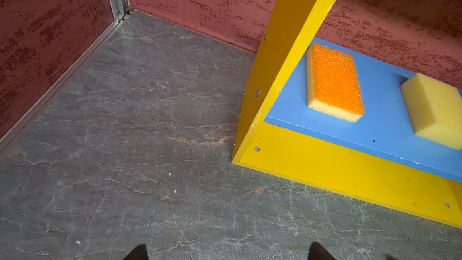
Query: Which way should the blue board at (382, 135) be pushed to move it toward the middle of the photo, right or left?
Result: left
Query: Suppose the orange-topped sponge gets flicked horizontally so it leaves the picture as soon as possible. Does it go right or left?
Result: right
